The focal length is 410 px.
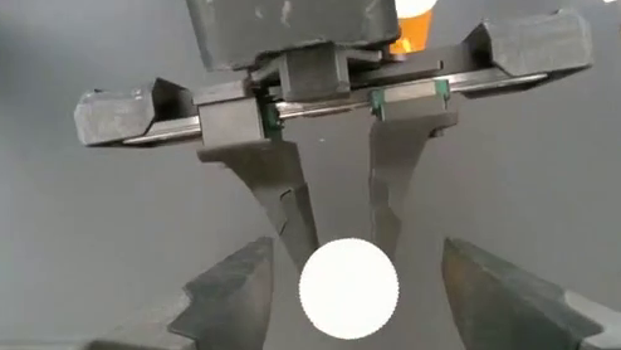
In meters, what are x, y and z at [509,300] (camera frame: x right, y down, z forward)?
(0.036, 0.023, 0.072)

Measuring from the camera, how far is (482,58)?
142 mm

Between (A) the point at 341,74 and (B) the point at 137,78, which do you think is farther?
(B) the point at 137,78

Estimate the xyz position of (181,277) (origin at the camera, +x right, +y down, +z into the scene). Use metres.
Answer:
(-0.081, 0.065, 0.256)

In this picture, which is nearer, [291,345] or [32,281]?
[291,345]

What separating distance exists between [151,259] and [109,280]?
2.9cm

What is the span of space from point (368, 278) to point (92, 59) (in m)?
0.35

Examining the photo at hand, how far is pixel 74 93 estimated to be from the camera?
0.34 metres

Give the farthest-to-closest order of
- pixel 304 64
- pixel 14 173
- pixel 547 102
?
pixel 14 173 → pixel 547 102 → pixel 304 64

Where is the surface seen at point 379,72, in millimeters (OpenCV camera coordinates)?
(24, -36, 144)

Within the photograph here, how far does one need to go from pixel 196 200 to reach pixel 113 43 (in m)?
0.19

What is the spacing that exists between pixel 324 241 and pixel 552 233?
0.452 ft

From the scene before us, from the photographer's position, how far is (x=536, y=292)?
0.07 meters

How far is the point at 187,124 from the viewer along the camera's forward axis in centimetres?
15.0

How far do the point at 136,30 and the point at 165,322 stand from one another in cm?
36.9

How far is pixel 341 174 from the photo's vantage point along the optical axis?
277mm

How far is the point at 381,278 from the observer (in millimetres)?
109

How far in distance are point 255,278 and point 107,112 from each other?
0.304 feet

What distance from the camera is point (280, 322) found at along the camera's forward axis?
235 mm

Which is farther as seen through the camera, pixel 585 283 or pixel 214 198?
pixel 214 198

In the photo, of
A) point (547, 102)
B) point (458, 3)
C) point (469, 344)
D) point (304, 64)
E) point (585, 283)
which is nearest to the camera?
point (469, 344)

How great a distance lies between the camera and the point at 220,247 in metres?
0.26

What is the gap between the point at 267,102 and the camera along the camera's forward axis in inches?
5.91
